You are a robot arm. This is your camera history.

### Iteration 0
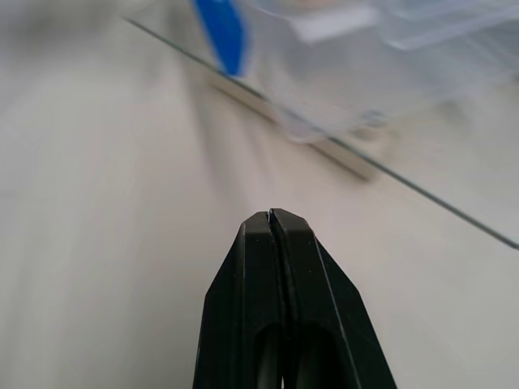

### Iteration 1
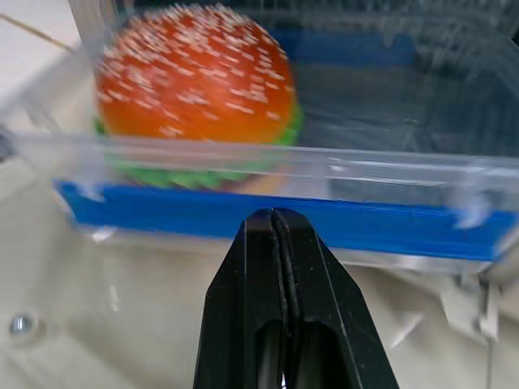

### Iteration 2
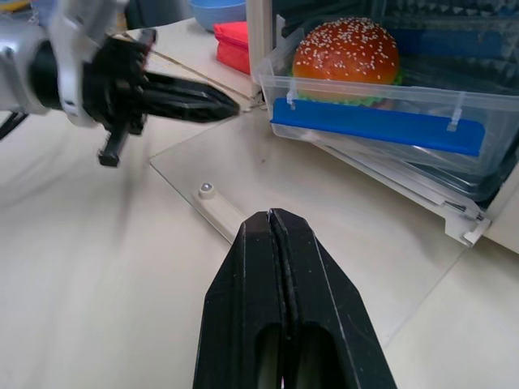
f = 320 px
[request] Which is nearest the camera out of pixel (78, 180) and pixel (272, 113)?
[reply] pixel (272, 113)
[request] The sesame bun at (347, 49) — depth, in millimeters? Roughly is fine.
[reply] about 254 mm
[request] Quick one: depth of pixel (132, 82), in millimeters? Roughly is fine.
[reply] about 220 mm
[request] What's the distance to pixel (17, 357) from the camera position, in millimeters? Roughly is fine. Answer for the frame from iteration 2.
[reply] about 201 mm
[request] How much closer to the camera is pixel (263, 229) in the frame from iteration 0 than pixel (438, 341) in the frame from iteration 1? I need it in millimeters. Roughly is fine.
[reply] 82 mm
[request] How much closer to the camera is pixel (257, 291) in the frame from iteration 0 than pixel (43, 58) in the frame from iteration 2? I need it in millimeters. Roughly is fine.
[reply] 147 mm
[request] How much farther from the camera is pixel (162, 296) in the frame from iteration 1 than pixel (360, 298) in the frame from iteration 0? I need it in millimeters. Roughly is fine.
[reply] 115 mm
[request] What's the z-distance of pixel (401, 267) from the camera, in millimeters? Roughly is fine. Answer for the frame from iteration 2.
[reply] about 232 mm
